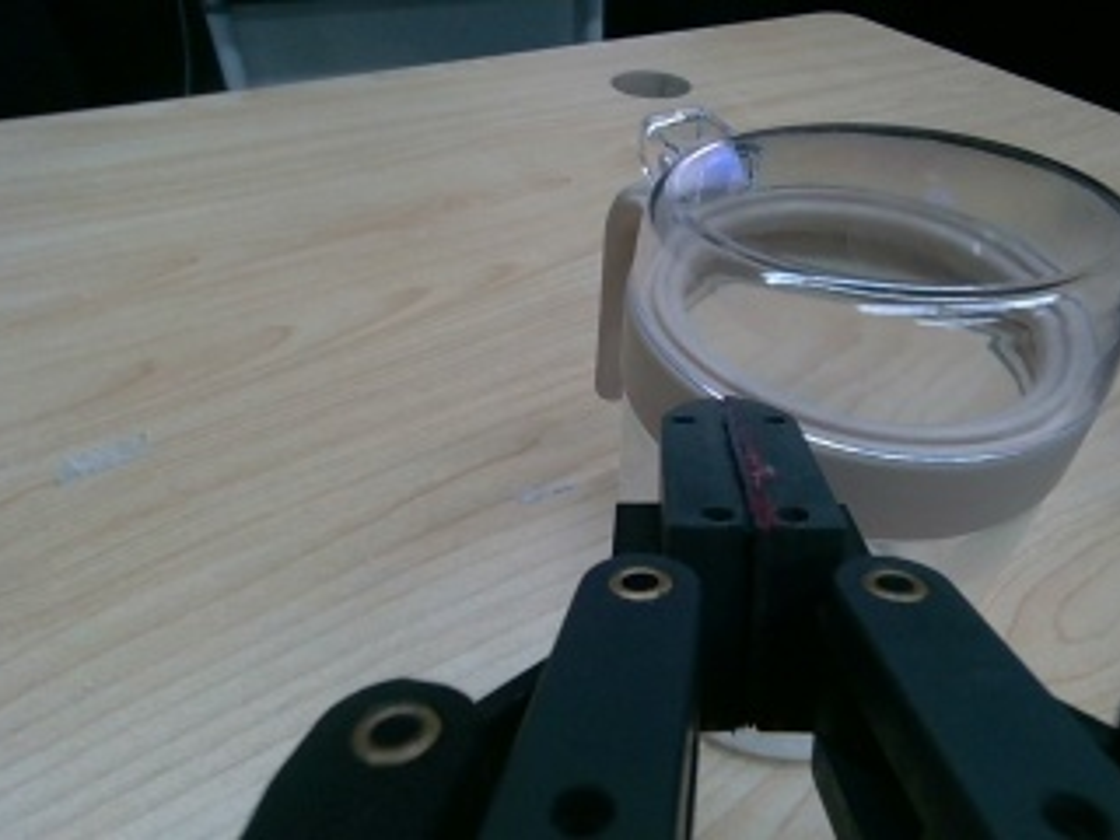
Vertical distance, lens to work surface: 162 mm
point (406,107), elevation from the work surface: 0 mm
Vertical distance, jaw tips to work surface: 81 mm
